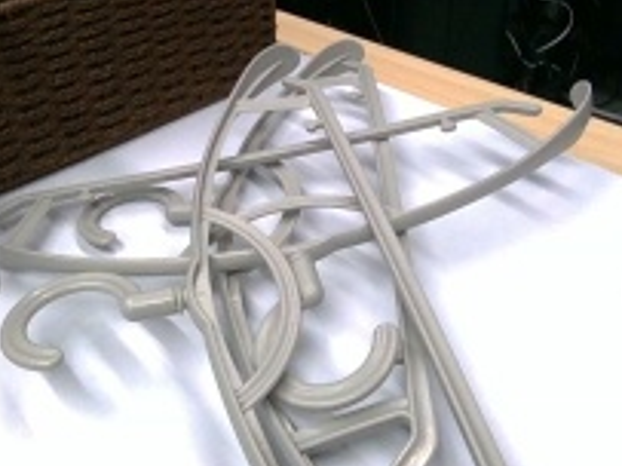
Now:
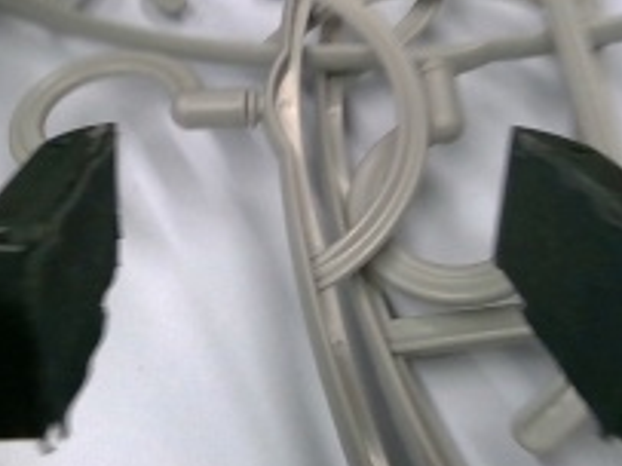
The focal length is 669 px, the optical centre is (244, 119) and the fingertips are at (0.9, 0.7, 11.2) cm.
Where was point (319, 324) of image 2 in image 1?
[247, 434]
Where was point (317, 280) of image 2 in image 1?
[240, 405]
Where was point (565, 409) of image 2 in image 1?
[413, 464]
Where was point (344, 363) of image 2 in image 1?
[267, 457]
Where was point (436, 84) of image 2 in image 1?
[301, 267]
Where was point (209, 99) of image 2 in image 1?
[147, 297]
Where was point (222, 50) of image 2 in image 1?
[148, 266]
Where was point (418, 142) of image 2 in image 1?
[294, 307]
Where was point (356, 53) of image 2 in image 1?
[245, 256]
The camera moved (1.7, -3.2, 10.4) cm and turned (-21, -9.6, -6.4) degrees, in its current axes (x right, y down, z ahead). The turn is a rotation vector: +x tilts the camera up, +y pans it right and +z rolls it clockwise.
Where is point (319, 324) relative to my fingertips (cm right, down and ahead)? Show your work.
In image 1: (247, 434)
Lens distortion: small
Without the rotation = (247, 434) rotated by (21, 9.6, 6.4) degrees = (336, 175)
Shift in y = 175 - 324 = -149 px
Pixels from centre = 175 - 119 = 56 px
Depth = (focal length * move down - pixels from centre * move ahead) / shift = (669 * (-3.2) - 56 * 10.4) / (-149) = (-2140.8 - 582.4) / (-149) = -2723.2 / (-149) = 18.3 cm
Right of the camera = (x - centre x) * depth / focal length = (319 - 244) * 18.3 / 669 = 2.1 cm
Down from the camera = (y - centre y) * depth / focal length = (324 - 119) * 18.3 / 669 = 5.6 cm
From the fingertips = (right, down, depth) - fingertips = (2.1, 5.6, 18.3) - (0.9, 0.7, 11.2) = (1.2, 4.9, 7.1) cm
Between the fingers? no
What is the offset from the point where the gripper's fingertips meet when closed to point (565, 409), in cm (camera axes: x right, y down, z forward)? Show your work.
In image 1: (413, 464)
Lens distortion: small
Without the rotation = (413, 464) rotated by (21, 9.6, 6.4) degrees = (487, 223)
Shift in y = 223 - 409 = -186 px
Pixels from centre = 223 - 119 = 104 px
Depth = (focal length * move down - pixels from centre * move ahead) / shift = (669 * (-3.2) - 104 * 10.4) / (-186) = (-2140.8 - 1081.6) / (-186) = -3222.4 / (-186) = 17.3 cm
Right of the camera = (x - centre x) * depth / focal length = (565 - 244) * 17.3 / 669 = 8.3 cm
Down from the camera = (y - centre y) * depth / focal length = (409 - 119) * 17.3 / 669 = 7.5 cm
From the fingertips = (right, down, depth) - fingertips = (8.3, 7.5, 17.3) - (0.9, 0.7, 11.2) = (7.4, 6.8, 6.1) cm
Between the fingers? no
